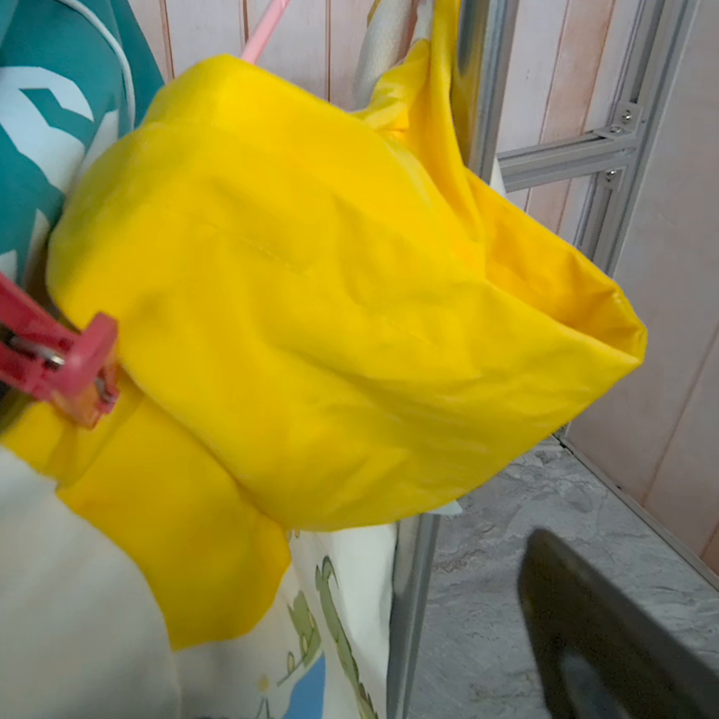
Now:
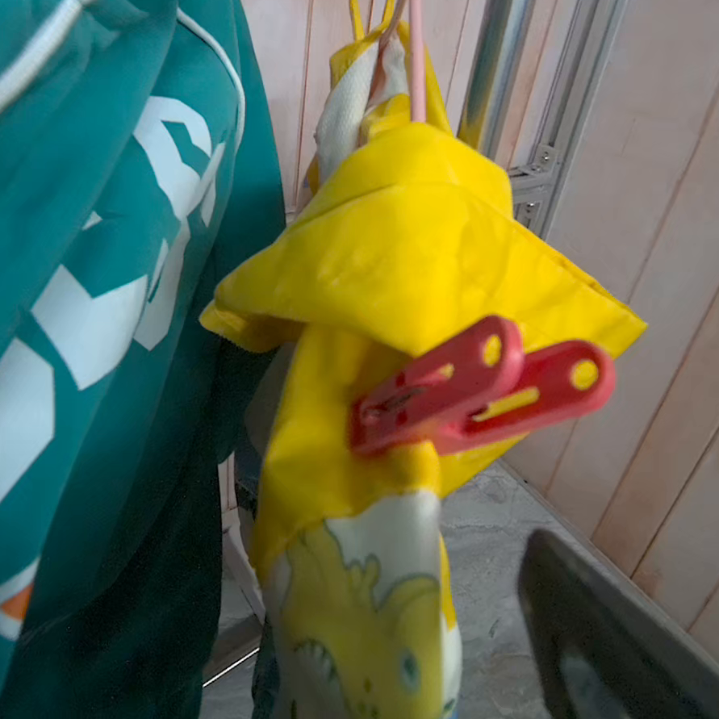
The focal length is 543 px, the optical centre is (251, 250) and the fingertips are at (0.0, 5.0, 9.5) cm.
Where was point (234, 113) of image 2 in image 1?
[119, 79]
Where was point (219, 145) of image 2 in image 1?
[109, 112]
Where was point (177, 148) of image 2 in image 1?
[41, 114]
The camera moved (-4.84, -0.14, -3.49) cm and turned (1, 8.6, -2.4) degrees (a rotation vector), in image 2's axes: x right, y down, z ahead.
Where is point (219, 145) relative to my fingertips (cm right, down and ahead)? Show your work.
In image 1: (109, 112)
Lens distortion: small
Corrected for the turn = (109, 112) rotated by (-1, -8.6, 2.4) degrees = (25, 107)
Parallax in x = 25 - 219 = -194 px
Pixels from centre = 25 - 251 = -226 px
Depth = (focal length * move right - pixels from centre * move ahead) / parallax = (543 * (-4.84) - (-226) * (-3.49)) / (-194) = (-2628.12 - 788.74) / (-194) = -3416.86 / (-194) = 17.6 cm
Right of the camera ≈ -1.1 cm
Down from the camera ≈ -3.2 cm
Offset = (right, down, depth) - fingertips = (-1.1, -3.2, 17.6) - (0.0, 5.0, 9.5) = (-1.1, -8.2, 8.1) cm
Between the fingers? no
